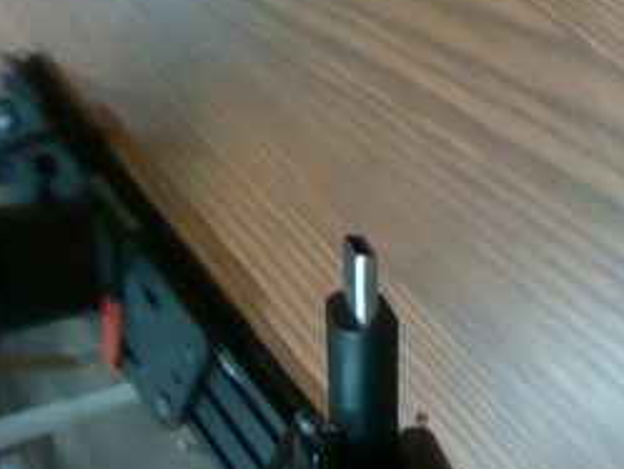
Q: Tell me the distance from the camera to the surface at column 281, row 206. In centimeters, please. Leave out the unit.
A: 37.1
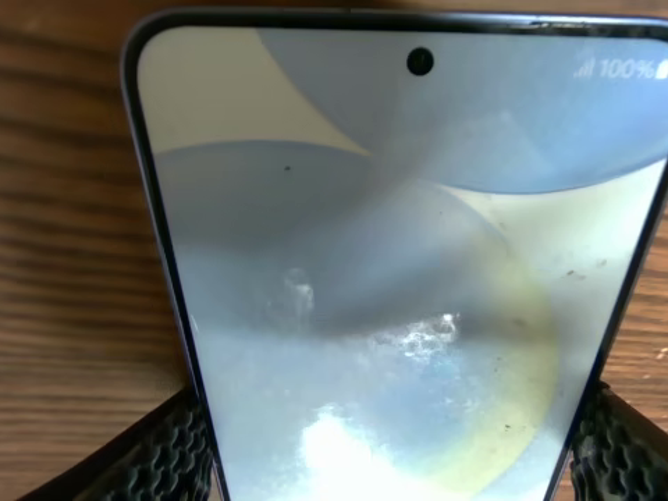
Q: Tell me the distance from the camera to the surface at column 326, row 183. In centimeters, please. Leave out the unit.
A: 6.5
